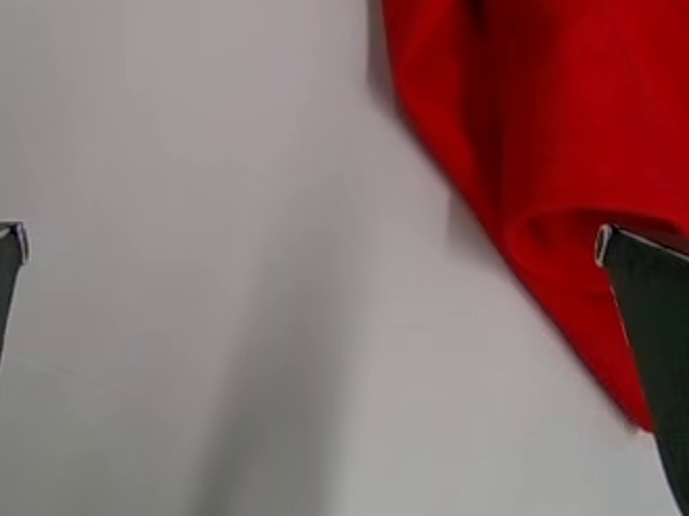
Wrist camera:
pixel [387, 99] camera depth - 17.8 cm
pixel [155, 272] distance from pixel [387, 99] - 6.9 cm
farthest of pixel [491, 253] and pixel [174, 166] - pixel [491, 253]
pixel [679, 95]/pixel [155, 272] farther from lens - pixel [679, 95]
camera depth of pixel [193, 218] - 14.6 cm
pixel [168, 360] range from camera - 13.3 cm
